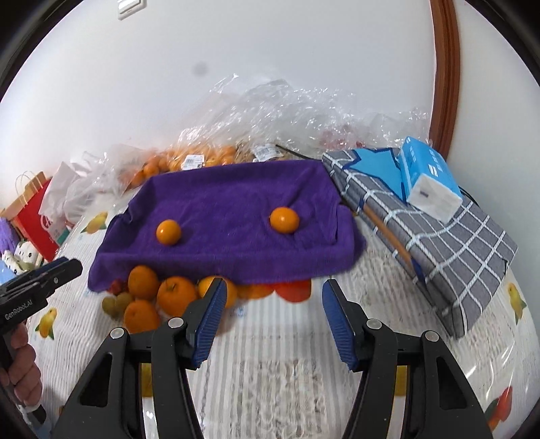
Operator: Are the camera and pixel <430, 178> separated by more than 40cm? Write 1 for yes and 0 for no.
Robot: 0
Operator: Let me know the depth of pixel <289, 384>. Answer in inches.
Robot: 5.5in from the camera.
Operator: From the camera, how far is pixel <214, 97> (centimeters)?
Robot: Pixel <214, 97> sits about 40.1cm away.
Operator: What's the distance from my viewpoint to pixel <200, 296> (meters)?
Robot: I'd say 0.191m.
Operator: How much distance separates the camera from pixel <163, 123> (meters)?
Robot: It's about 0.434m away.
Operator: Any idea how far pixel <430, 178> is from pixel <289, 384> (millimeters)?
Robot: ~289mm
